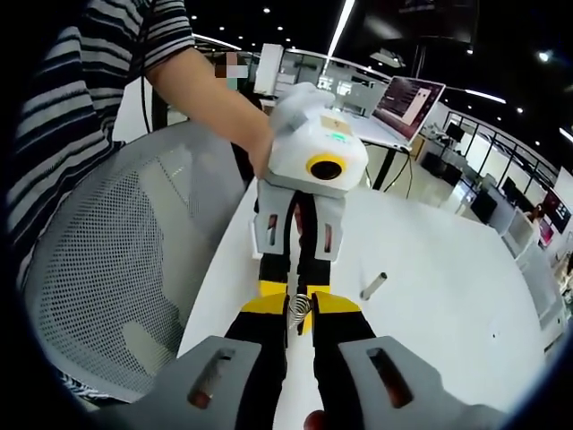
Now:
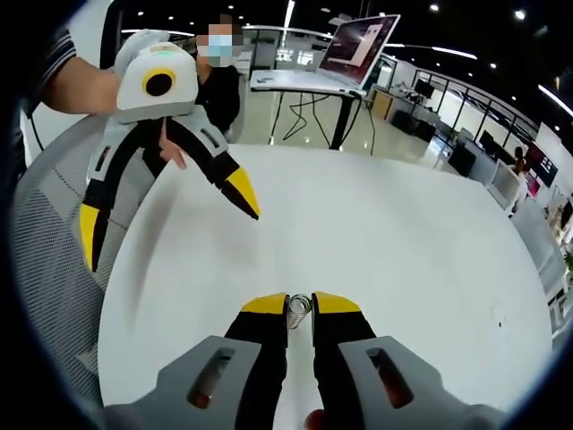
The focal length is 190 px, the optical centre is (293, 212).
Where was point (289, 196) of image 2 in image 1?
[356, 223]
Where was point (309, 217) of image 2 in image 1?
[370, 239]
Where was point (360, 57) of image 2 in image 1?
[410, 117]
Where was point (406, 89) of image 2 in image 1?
[437, 131]
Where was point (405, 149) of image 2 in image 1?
[431, 191]
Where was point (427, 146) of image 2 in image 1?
[452, 190]
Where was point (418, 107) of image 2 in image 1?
[448, 150]
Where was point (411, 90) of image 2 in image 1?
[442, 132]
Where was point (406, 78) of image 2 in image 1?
[439, 119]
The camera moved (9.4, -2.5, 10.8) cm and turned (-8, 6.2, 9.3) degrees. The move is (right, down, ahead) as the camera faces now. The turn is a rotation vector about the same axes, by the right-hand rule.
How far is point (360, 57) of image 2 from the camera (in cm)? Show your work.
Same point in image 1: (410, 117)
Lens distortion: too large to triangulate
Estimated depth ≈ 33.4 cm
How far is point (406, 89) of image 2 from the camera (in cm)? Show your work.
Same point in image 1: (437, 131)
Lens distortion: too large to triangulate
Estimated depth ≈ 366.7 cm
